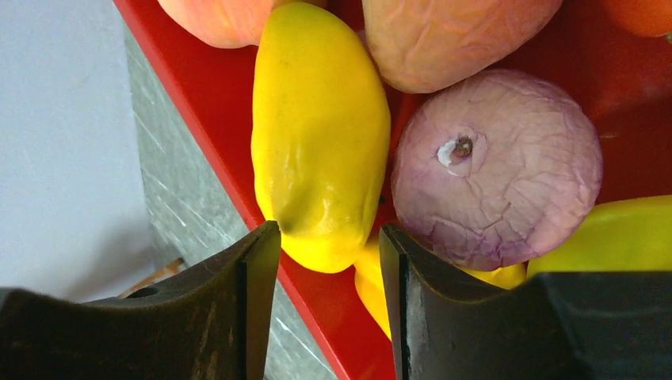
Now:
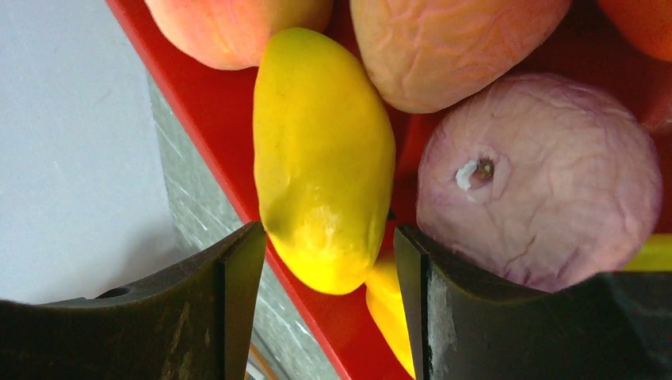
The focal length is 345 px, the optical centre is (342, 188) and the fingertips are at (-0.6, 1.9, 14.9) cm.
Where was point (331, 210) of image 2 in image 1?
[330, 180]
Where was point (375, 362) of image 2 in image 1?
[362, 346]
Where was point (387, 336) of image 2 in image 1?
[375, 314]
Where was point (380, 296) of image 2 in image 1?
[370, 275]
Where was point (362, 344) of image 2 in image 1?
[351, 328]
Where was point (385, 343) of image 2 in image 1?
[373, 322]
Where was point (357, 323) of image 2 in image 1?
[346, 304]
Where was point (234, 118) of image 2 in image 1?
[228, 97]
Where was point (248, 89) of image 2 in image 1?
[245, 68]
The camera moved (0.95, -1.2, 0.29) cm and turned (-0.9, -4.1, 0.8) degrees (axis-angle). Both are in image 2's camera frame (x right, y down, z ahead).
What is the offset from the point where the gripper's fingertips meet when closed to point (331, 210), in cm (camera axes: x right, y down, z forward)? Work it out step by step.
In image 1: (330, 180)
Lens distortion: small
Without the rotation = (330, 180) rotated by (0.9, 4.1, -0.8) degrees = (355, 175)
Disparity in y = 175 − 210 = -35 px
Pixels from centre = 175 − 188 = -13 px
Depth = (focal length × move down − pixels from centre × move ahead) / disparity = (345 × (-1.2) − (-13) × 0.29) / (-35) = (-414 − (-3.77)) / (-35) = -410.23 / (-35) = 11.7 cm
Right of the camera = (x − centre x) × depth / focal length = (331 − 342) × 11.7 / 345 = -0.4 cm
Down from the camera = (y − centre y) × depth / focal length = (210 − 188) × 11.7 / 345 = 0.7 cm
From the fingertips = (right, down, depth) − fingertips = (-0.4, 0.7, 11.7) − (-0.6, 1.9, 14.9) = (0.2, -1.2, -3.2) cm
Would closing now pinch that exact spot? no
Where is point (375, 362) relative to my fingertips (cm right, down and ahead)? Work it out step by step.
In image 1: (362, 346)
Lens distortion: small
Without the rotation = (362, 346) rotated by (0.9, 4.1, -0.8) degrees = (389, 340)
Disparity in y = 340 − 362 = -22 px
Pixels from centre = 340 − 188 = 152 px
Depth = (focal length × move down − pixels from centre × move ahead) / disparity = (345 × (-1.2) − 152 × 0.29) / (-22) = (-414 − 44.08) / (-22) = -458.08 / (-22) = 20.8 cm
Right of the camera = (x − centre x) × depth / focal length = (375 − 342) × 20.8 / 345 = 2.0 cm
Down from the camera = (y − centre y) × depth / focal length = (362 − 188) × 20.8 / 345 = 10.5 cm
From the fingertips = (right, down, depth) − fingertips = (2.0, 10.5, 20.8) − (-0.6, 1.9, 14.9) = (2.6, 8.6, 5.9) cm
Would closing now pinch that exact spot? no
